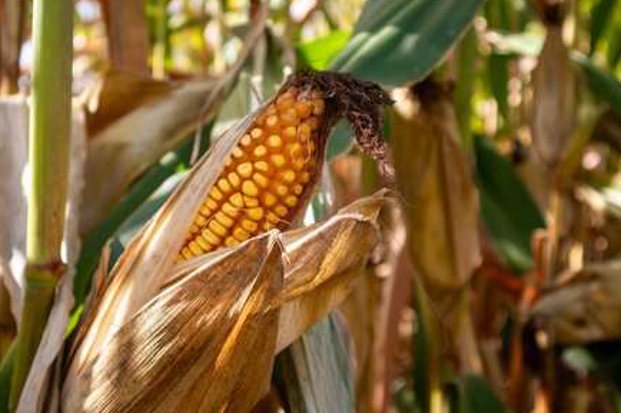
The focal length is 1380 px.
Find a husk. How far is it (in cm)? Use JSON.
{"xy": [435, 193], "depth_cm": 110.8}
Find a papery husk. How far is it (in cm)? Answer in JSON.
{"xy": [193, 193], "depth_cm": 73.5}
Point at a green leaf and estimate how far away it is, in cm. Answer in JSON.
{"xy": [505, 206], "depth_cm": 138.2}
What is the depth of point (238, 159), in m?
0.731
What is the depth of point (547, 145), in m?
1.311
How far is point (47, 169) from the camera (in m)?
0.734
